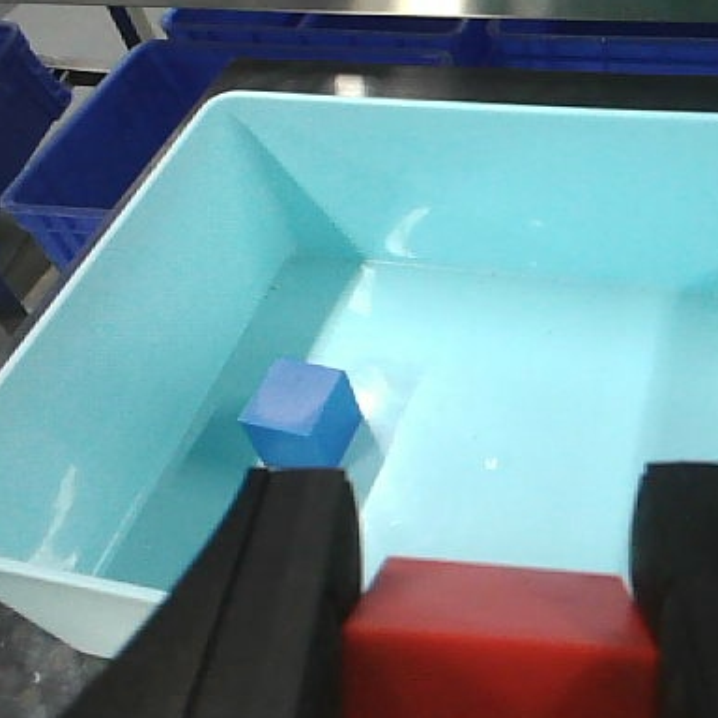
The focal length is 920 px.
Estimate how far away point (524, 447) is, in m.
0.40
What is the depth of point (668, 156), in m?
0.39
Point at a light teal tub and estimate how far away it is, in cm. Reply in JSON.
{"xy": [83, 401], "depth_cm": 36.7}
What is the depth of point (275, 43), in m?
1.11
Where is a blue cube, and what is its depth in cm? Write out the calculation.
Pixel: (301, 416)
Endpoints: (240, 414), (361, 414)
Span in pixels = 361 - 240 = 121 px
Real span ≈ 5.3 cm
Depth = focal length × real span / span in pixels = 920 × 5.3 / 121 = 40.3 cm
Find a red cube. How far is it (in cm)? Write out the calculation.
Pixel: (502, 646)
Endpoints: (344, 657), (655, 657)
Span in pixels = 655 - 344 = 311 px
Real span ≈ 3.1 cm
Depth = focal length × real span / span in pixels = 920 × 3.1 / 311 = 9.2 cm
